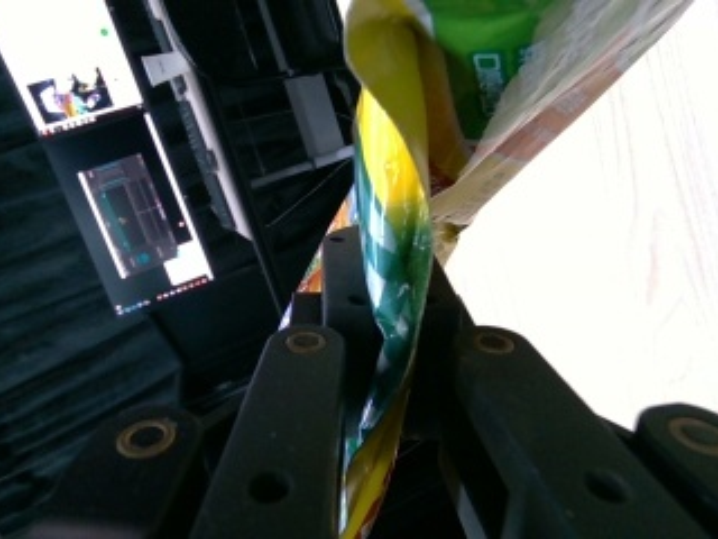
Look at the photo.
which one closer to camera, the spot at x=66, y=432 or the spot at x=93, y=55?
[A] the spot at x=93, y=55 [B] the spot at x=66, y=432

A

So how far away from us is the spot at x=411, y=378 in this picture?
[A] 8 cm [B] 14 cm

A

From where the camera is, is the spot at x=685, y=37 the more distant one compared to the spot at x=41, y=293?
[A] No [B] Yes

A

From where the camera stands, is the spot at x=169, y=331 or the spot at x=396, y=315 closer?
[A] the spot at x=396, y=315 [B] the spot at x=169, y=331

A

